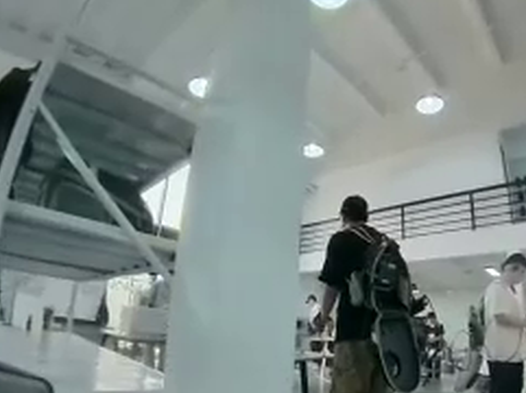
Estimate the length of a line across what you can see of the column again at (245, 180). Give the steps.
Actual span: about 30.5 cm
Endpoints: (191, 177), (307, 185)
Span in the image = sqrt((307 - 191)^2 + (185 - 177)^2) = 116 px
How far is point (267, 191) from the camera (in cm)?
79.7
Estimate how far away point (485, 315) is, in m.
2.350
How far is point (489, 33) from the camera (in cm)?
447.1
